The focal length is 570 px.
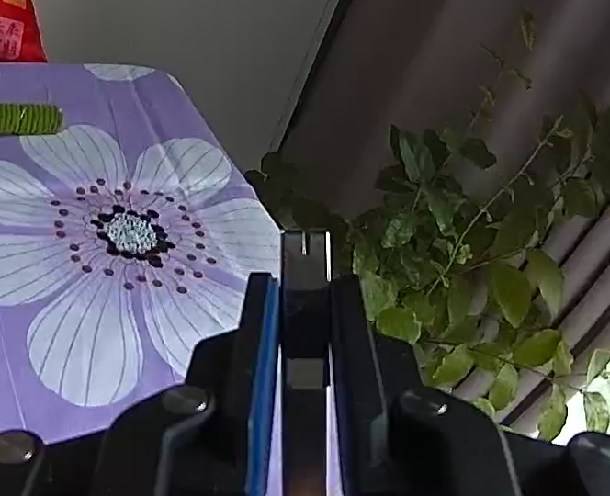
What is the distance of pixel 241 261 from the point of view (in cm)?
36.7

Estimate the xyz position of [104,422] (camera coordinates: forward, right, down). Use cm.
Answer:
(24.9, -9.4, 8.6)

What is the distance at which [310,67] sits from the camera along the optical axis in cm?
90.6

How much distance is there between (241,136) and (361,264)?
45.6 centimetres

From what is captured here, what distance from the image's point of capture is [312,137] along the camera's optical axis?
3.334 ft

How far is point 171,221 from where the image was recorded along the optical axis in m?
0.367

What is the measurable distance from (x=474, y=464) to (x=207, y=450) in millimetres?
39

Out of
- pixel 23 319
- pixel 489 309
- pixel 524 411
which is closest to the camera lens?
pixel 23 319

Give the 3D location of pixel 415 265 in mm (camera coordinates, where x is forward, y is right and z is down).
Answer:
(608, 120, 21)

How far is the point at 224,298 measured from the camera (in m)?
0.338

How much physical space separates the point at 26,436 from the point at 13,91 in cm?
39.6

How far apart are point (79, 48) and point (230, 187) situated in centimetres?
39.1

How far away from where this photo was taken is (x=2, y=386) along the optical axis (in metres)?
0.238

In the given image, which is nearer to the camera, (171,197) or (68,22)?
(171,197)

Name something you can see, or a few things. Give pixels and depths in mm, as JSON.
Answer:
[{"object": "dark flat ruler", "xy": [306, 469], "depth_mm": 120}, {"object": "leafy plant", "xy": [492, 249], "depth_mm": 631}]

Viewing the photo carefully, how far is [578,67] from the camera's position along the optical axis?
2.043 feet

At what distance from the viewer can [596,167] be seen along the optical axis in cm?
61.0

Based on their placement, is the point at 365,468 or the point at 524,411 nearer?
the point at 365,468
